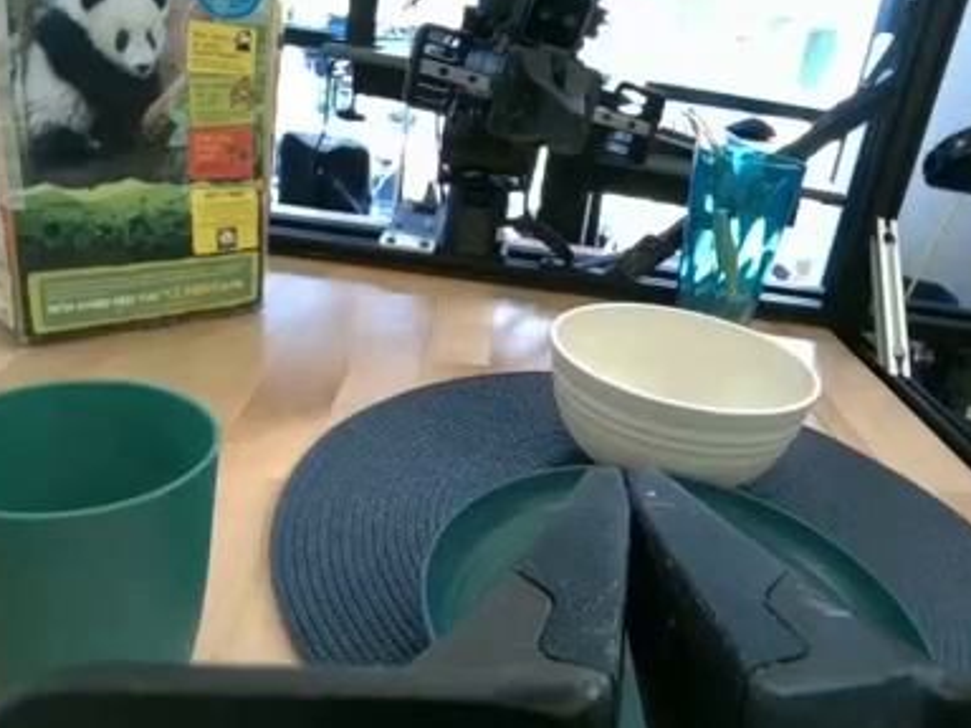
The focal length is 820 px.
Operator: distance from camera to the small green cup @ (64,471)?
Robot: 270 millimeters
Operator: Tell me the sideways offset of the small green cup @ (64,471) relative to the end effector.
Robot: 169 millimeters left
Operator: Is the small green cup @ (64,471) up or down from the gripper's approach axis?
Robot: down
